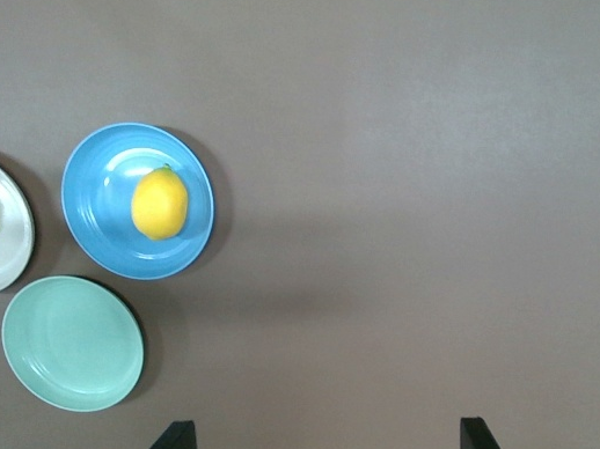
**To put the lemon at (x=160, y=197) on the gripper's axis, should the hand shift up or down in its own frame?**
Up

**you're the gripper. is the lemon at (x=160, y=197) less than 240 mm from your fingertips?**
No

